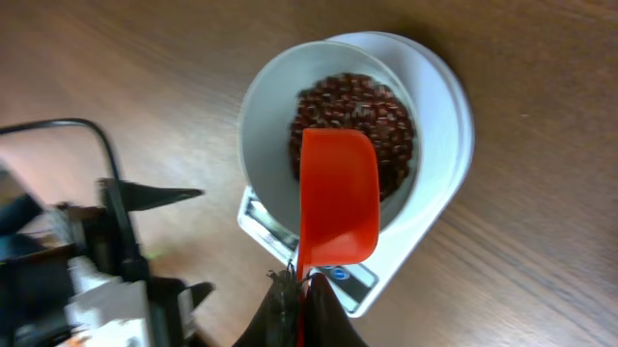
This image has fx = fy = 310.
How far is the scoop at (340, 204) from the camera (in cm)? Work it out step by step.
Actual size: about 2.3 cm
Endpoints: (300, 203), (378, 205)
Apparent size = sqrt((378 - 300)^2 + (205 - 203)^2) = 78 px
Depth = focal length * actual size / apparent size = 310 * 2.3 / 78 = 9.1 cm
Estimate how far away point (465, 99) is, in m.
0.200
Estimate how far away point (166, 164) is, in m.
0.396
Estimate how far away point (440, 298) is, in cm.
25.1
